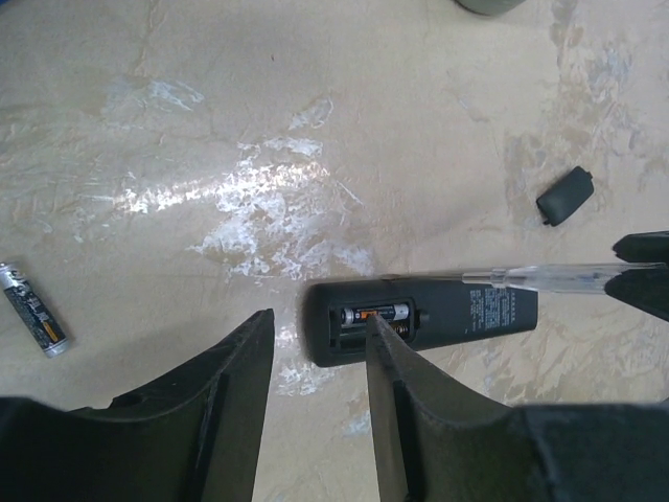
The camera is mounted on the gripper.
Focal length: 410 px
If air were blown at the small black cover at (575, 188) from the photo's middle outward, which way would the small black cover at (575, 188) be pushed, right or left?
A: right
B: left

A

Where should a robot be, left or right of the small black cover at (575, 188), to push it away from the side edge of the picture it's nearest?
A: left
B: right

B

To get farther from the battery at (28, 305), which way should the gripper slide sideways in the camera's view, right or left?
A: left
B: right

B

